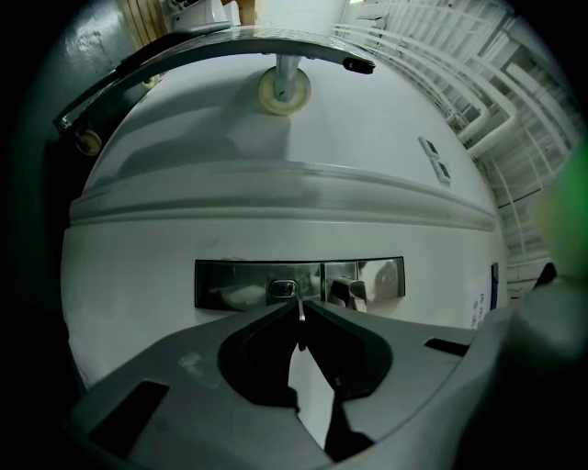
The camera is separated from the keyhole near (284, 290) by 163 mm.
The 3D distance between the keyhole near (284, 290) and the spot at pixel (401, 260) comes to 194 mm.
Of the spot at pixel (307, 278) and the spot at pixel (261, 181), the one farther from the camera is the spot at pixel (261, 181).
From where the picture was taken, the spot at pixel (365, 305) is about 118 mm away.
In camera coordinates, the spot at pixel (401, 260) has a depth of 197 mm.
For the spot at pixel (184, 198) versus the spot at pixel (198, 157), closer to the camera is the spot at pixel (184, 198).
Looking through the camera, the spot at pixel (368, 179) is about 238 mm away.
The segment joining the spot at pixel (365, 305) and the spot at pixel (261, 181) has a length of 218 mm.
